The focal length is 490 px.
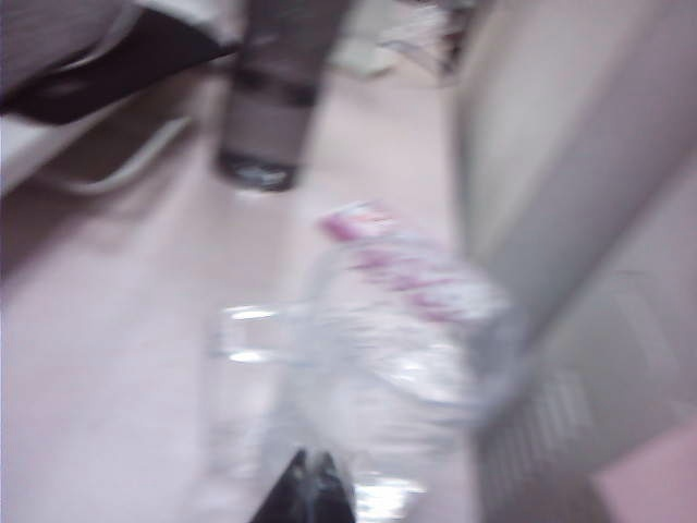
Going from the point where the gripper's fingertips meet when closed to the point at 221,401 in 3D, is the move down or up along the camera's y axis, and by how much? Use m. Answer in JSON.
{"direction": "down", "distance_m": 0.026}

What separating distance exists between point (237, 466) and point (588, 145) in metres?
0.301

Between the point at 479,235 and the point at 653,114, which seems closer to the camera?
the point at 653,114

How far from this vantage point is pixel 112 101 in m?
0.280

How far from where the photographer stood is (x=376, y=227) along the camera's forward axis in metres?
0.359

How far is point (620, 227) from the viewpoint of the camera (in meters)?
0.369

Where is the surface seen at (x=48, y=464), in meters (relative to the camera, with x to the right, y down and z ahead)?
(-0.117, 0.076, 0.188)

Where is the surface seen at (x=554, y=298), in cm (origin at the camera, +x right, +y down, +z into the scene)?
(16.5, 2.9, 41.6)

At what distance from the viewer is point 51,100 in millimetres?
258

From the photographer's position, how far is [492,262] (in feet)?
1.360

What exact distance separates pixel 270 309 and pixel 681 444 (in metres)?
0.222

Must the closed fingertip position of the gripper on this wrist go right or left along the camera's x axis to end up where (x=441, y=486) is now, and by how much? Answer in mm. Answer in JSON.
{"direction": "right", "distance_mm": 48}

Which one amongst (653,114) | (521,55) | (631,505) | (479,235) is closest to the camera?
(631,505)

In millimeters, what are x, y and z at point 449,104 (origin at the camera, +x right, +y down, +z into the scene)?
(123, -214, 665)

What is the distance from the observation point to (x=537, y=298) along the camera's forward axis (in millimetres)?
423

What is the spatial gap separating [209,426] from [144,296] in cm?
8.3

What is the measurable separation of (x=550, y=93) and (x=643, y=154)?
97 mm

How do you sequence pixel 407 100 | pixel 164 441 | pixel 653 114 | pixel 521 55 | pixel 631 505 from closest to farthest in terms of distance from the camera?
pixel 164 441 < pixel 631 505 < pixel 653 114 < pixel 521 55 < pixel 407 100

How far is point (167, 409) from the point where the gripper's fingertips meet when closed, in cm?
14.7

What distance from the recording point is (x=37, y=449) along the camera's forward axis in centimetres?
19.0

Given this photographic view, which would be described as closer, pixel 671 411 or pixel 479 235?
pixel 671 411

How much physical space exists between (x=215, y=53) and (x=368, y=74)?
0.285 m

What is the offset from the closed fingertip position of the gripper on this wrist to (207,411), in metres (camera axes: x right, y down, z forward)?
(-0.058, 0.029, 0.129)

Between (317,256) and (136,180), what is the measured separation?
0.131 meters

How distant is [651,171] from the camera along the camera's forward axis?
345mm

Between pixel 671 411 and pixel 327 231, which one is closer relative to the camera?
pixel 671 411

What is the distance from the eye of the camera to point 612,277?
13.83 inches
